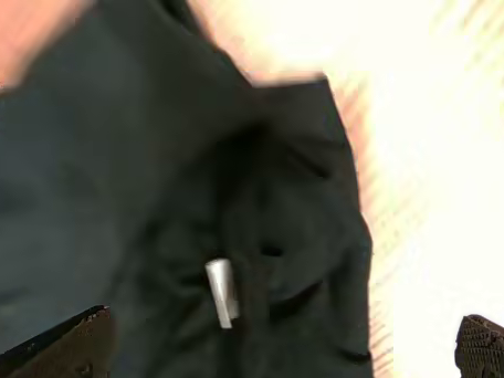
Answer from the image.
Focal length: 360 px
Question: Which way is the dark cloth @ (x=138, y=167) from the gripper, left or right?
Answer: Left.

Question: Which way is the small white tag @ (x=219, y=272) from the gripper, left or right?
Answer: Left.

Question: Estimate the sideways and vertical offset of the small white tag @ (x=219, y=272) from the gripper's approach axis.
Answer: Left by 3.9 centimetres and down by 5.7 centimetres.

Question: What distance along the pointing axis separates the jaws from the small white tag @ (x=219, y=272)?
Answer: 9.7 centimetres.

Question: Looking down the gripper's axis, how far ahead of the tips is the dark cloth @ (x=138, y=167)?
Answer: 11.1 centimetres.

